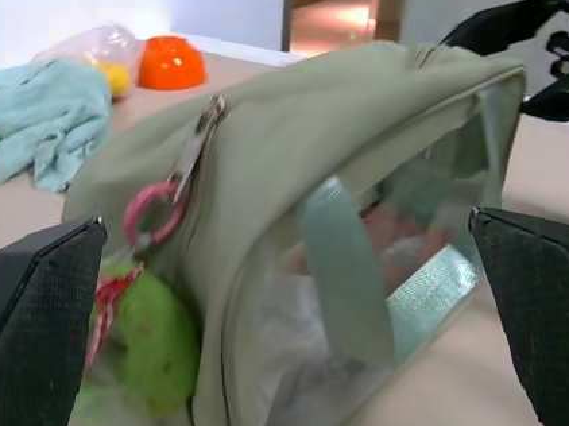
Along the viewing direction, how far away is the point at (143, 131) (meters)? 0.181 metres
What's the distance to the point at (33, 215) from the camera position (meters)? 0.408 metres
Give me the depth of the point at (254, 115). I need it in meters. 0.174 metres
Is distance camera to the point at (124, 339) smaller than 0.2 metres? yep
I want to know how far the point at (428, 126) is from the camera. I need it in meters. 0.193 metres
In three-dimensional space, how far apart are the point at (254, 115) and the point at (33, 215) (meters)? 0.303 metres
